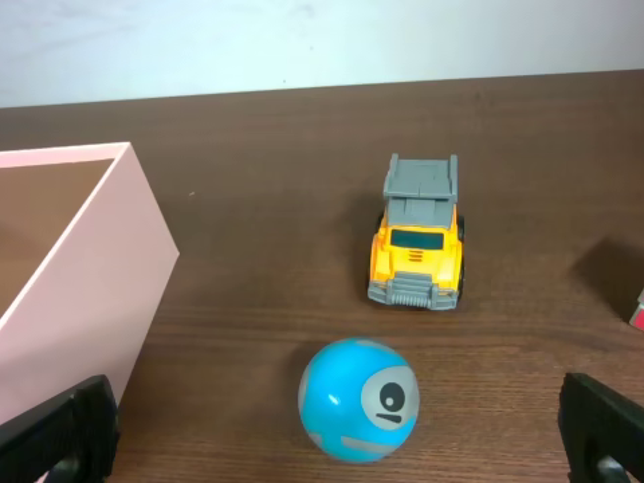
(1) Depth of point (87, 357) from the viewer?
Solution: 233mm
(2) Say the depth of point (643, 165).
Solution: 394mm
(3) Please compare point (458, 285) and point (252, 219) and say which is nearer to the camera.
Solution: point (458, 285)
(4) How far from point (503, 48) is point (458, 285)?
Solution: 413mm
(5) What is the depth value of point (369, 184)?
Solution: 411mm
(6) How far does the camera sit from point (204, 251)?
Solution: 361mm
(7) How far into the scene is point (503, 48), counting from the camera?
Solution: 544mm
